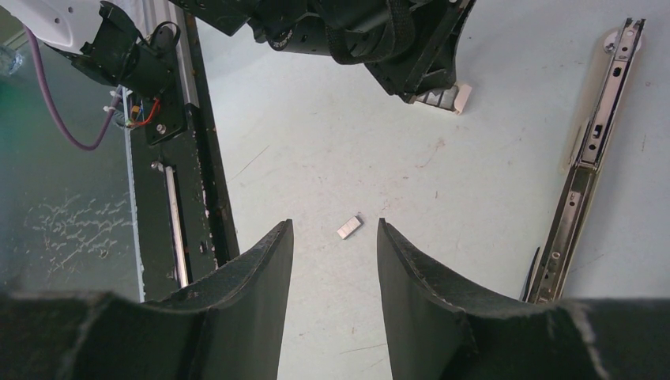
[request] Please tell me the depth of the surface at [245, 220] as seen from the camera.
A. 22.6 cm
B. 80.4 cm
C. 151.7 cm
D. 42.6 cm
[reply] D.
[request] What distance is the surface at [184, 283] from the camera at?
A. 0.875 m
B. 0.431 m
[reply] B.
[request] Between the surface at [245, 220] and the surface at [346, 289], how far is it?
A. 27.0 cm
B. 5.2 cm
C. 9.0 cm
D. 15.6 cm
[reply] D.
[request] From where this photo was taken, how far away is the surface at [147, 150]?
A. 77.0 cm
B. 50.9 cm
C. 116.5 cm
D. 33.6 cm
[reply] B.
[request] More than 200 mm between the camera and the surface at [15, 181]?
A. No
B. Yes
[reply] B.
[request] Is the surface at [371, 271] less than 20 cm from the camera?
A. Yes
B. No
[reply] B.
